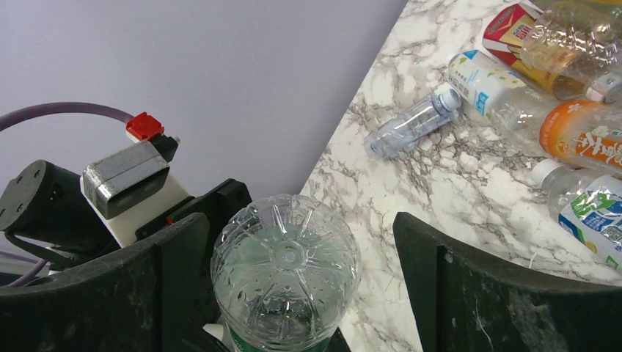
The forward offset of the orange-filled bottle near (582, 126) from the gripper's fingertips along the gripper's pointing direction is 147 mm.
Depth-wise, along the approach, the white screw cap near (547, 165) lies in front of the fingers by 143 mm.
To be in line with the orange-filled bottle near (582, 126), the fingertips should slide 267 mm to the right.
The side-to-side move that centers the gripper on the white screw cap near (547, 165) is 261 mm to the right.
